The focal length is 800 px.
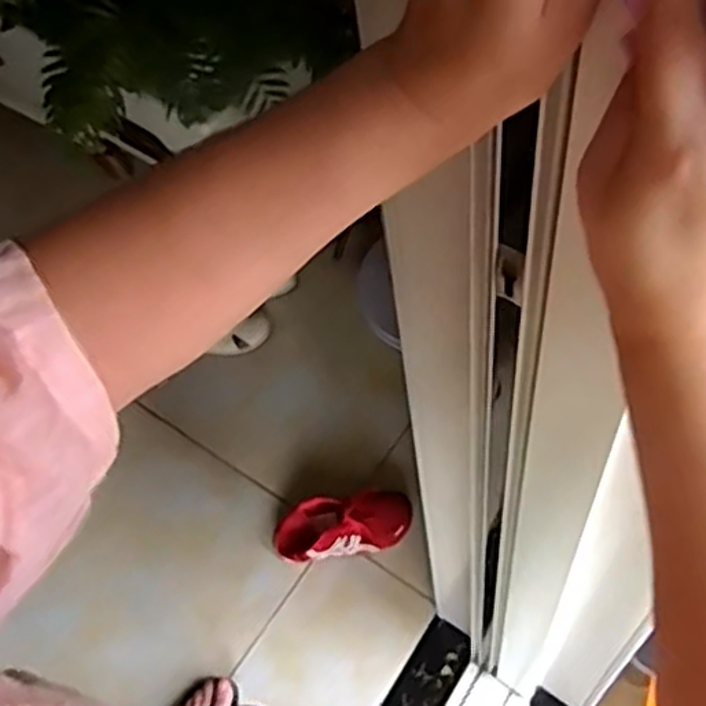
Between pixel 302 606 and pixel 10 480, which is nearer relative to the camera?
pixel 10 480

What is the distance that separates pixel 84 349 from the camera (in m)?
0.32

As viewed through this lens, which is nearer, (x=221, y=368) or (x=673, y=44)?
(x=673, y=44)

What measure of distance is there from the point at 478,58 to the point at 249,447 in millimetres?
1296

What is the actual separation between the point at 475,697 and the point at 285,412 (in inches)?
23.14

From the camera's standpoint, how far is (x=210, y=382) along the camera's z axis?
1.54 m

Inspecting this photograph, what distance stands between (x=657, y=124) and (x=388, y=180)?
0.351 ft

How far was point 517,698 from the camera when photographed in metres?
1.27

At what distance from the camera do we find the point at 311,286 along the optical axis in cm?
168.0

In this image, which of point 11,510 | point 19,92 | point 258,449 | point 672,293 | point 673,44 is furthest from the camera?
point 19,92

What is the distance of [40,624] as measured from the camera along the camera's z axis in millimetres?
1373

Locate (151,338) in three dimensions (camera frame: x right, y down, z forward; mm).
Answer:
(-79, -7, 329)

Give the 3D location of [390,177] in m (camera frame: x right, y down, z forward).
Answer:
(0.014, -0.067, 0.303)

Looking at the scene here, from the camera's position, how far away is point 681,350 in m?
0.28

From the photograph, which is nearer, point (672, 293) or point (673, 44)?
point (673, 44)

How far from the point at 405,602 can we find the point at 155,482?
18.85 inches

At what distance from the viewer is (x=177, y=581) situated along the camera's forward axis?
1420mm

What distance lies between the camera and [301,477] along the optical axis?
1.50 meters

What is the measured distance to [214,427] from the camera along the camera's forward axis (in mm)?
1503

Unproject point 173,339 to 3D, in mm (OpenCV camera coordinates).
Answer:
(-72, -6, 333)

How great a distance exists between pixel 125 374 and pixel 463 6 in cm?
19.7

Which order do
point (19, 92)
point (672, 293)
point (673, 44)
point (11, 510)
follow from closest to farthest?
point (673, 44) → point (672, 293) → point (11, 510) → point (19, 92)

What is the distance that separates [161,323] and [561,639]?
1127 mm
